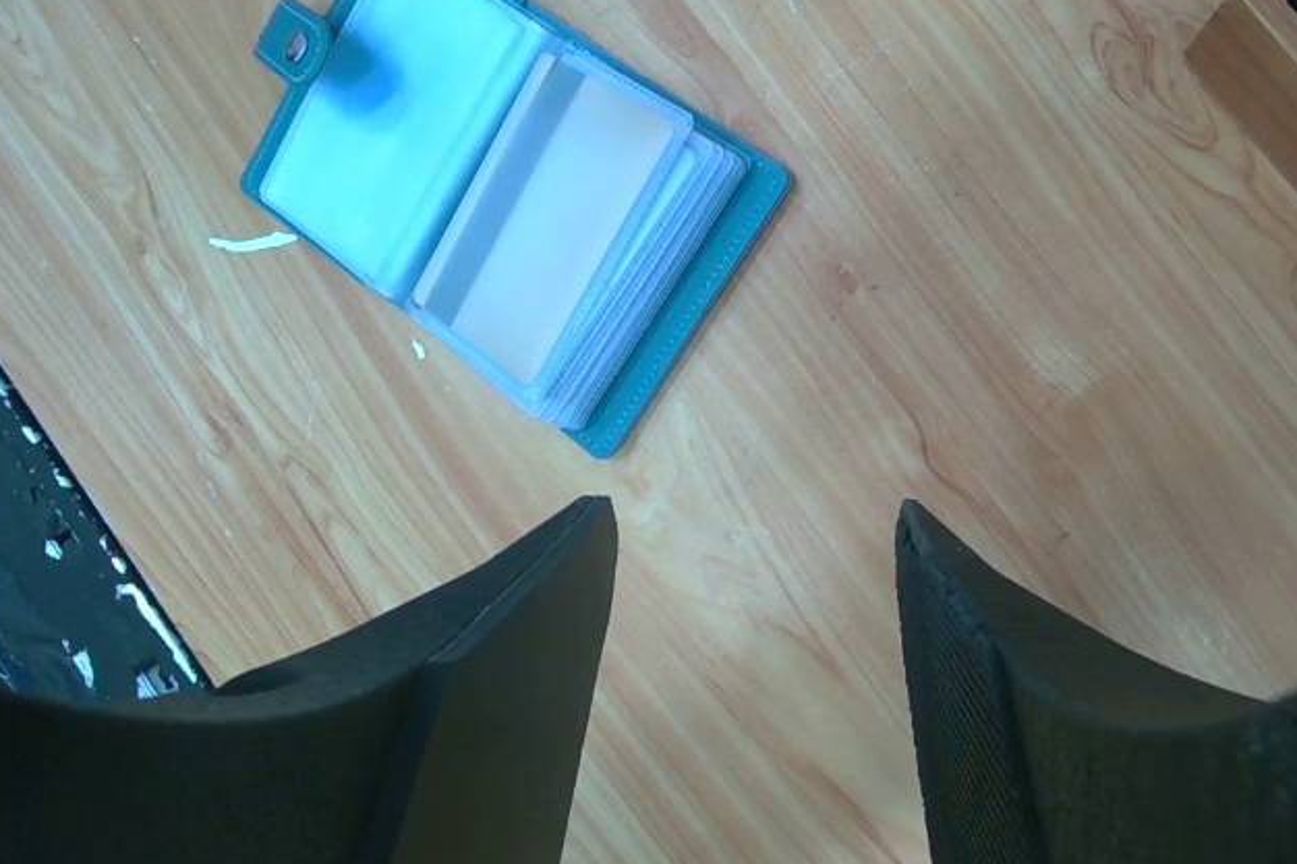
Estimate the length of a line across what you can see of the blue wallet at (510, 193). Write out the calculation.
Physical size ~ 16.1 cm
Edges: (264, 31), (701, 319)
Apparent size = sqrt((701 - 264)**2 + (319 - 31)**2) = 523 px
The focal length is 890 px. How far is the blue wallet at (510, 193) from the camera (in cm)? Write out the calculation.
Distance from the camera = focal length * physical size / apparent size = 890 * 16.1 / 523 = 27.4 cm
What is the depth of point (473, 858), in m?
0.083
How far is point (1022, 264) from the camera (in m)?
0.254
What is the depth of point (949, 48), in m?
0.255
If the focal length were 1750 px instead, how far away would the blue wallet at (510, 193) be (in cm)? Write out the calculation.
Distance from the camera = focal length * physical size / apparent size = 1750 * 16.1 / 523 = 53.9 cm
